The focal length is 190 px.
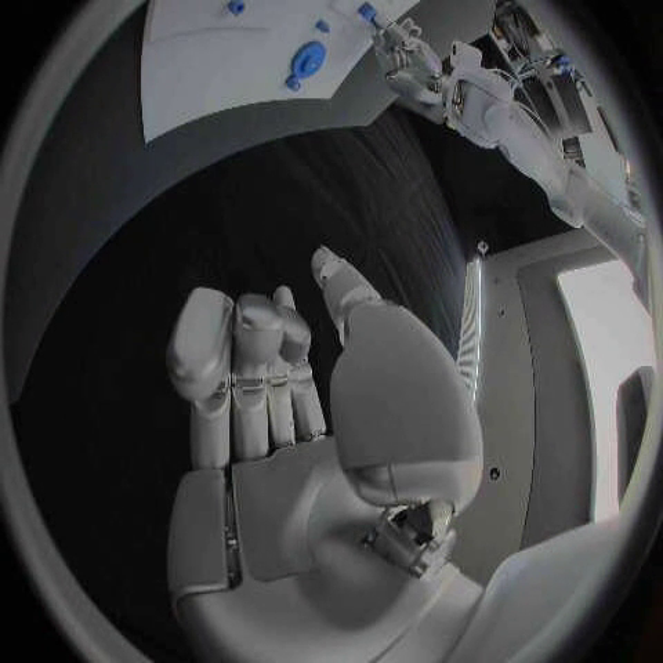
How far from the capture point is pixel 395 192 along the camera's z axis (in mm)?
1148

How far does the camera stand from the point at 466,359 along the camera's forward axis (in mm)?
1696

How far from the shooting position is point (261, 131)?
0.28 metres

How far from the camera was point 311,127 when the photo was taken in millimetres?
380

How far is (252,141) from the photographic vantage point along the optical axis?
286mm
